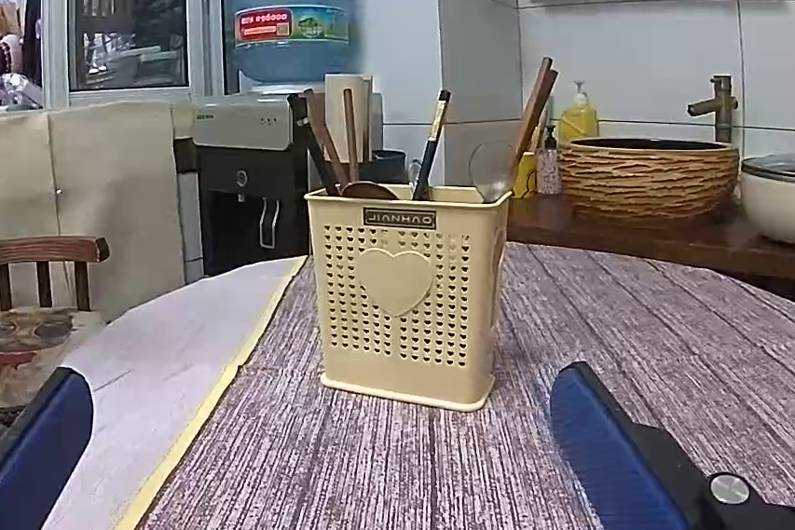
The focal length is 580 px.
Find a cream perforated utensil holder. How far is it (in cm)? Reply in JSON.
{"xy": [408, 274], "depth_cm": 38.6}
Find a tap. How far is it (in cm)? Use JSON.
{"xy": [724, 101], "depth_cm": 97.6}
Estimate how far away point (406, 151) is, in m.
1.206
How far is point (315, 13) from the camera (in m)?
1.109
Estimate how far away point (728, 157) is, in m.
0.820
